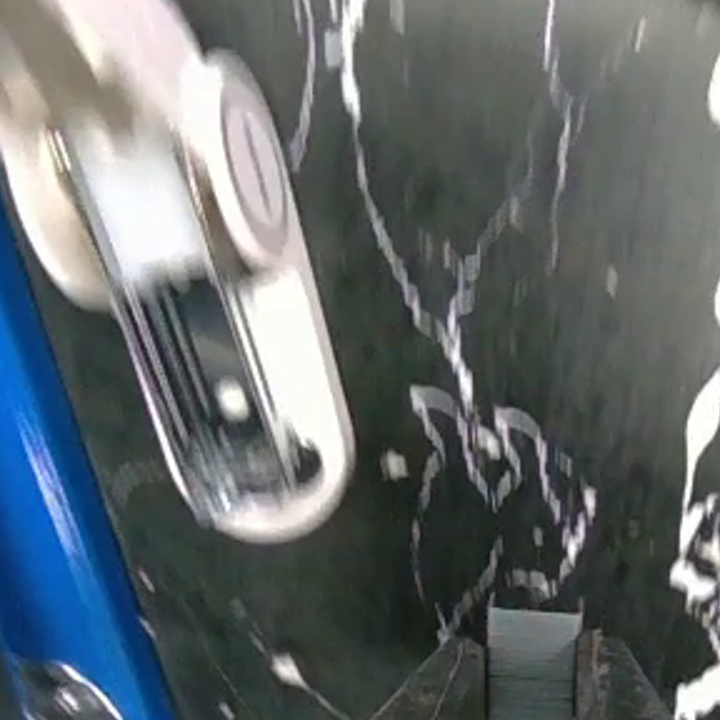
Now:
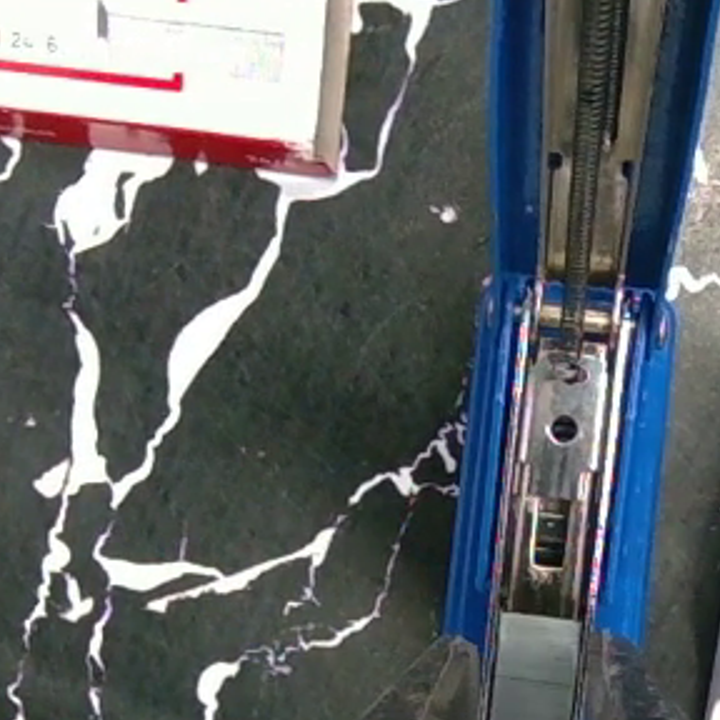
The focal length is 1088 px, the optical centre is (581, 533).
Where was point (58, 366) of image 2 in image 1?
out of view
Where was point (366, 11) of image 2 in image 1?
out of view
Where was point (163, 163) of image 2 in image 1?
out of view
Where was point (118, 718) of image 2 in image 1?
out of view
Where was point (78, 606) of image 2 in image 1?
out of view
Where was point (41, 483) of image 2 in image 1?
out of view
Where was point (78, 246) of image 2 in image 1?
out of view
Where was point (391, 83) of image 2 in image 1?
out of view
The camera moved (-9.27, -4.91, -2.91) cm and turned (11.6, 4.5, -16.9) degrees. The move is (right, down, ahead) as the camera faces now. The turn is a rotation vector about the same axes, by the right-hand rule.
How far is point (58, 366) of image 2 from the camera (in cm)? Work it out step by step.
In image 1: out of view, so can't triangulate
Depth by eye ≈ 18.4 cm
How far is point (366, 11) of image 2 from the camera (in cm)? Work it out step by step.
In image 1: out of view, so can't triangulate
Depth by eye ≈ 17.2 cm
